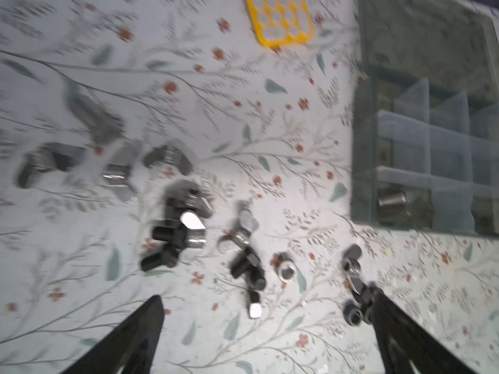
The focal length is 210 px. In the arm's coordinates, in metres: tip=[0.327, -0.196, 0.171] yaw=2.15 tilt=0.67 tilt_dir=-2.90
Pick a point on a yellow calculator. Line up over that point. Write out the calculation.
Yellow calculator: pixel (280, 18)
Spot straight below the gripper: (230, 256)
Gap right in the picture ≈ 0.058 m
Gap up in the picture ≈ 0.293 m
Picture right, in the arm's axes = (cos(yaw), sin(yaw)) = (cos(2.15), sin(2.15)) = (-0.547, 0.837)
Picture up, in the arm's axes = (-sin(yaw), cos(yaw)) = (-0.837, -0.547)
Move = gap right * picture right + gap up * picture up = 0.058 * (-0.547, 0.837) + 0.293 * (-0.837, -0.547) = (-0.277, -0.112) m
New position = tip + move = (0.327, -0.196) + (-0.277, -0.112) = (0.050, -0.308) m
Distance to move = sqrt((-0.277)^2 + (-0.112)^2) = 0.299 m
Lined up before moving (within 0.02 m)? 0.299 >= 0.02, so no
